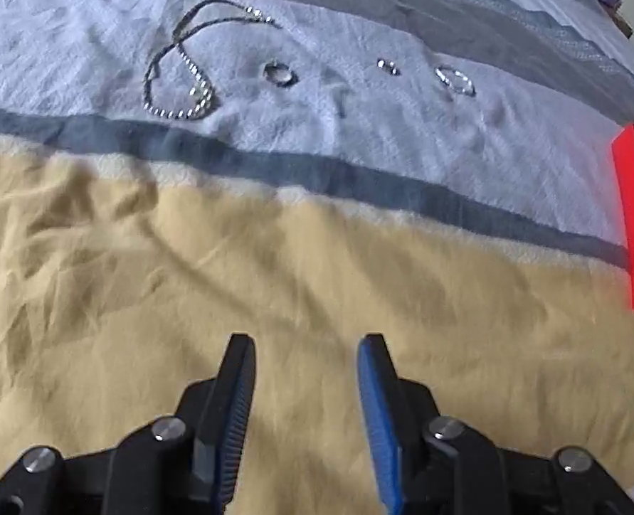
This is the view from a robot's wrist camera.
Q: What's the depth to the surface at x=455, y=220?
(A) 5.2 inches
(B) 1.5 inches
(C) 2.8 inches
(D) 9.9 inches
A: D
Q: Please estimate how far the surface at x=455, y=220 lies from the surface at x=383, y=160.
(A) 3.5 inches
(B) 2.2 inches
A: B
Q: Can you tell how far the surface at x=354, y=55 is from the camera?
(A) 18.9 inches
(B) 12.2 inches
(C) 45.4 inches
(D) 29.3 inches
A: B
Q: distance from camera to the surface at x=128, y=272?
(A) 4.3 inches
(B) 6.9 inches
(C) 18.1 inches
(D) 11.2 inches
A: B
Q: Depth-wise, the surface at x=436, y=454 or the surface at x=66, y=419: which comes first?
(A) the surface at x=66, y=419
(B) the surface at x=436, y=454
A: B
